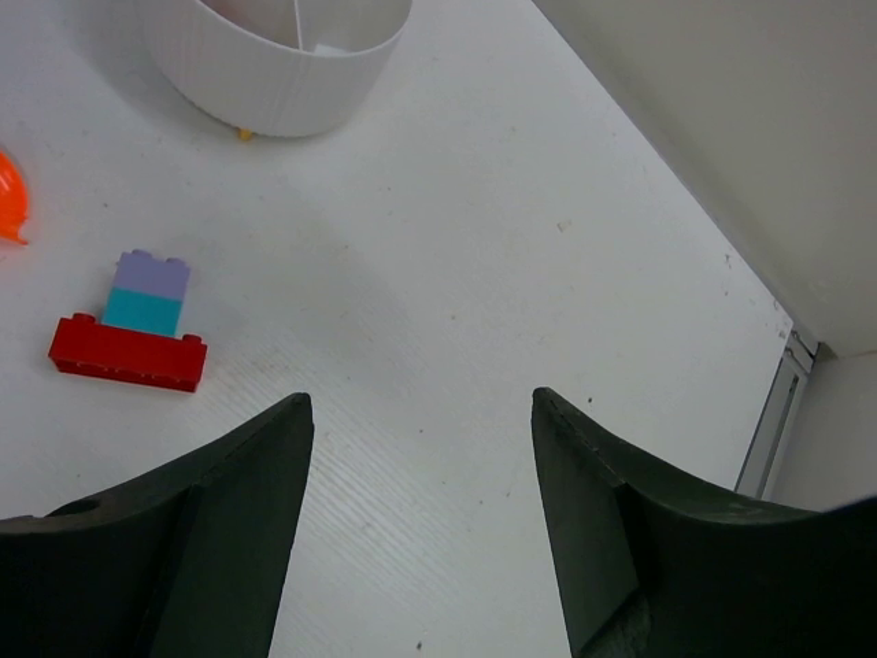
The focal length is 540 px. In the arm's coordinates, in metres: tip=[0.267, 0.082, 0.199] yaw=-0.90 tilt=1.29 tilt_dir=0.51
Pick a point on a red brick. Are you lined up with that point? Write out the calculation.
Red brick: pixel (130, 354)
Where the gripper would land if it went straight down: (280, 475)
Error right in the picture ≈ -0.082 m
Error up in the picture ≈ 0.047 m
Picture right, in the arm's axes = (cos(yaw), sin(yaw)) = (cos(-0.90), sin(-0.90)) = (0.622, -0.783)
Picture up, in the arm's axes = (-sin(yaw), cos(yaw)) = (0.783, 0.622)
Move = error right × picture right + error up × picture up = -0.082 × (0.622, -0.783) + 0.047 × (0.783, 0.622) = (-0.014, 0.093) m
Goal = tip + move = (0.267, 0.082) + (-0.014, 0.093) = (0.253, 0.175) m
Distance to move = √((-0.014)² + 0.093²) = 0.094 m
Lined up (within 0.02 m)? 0.094 ≥ 0.02, so no
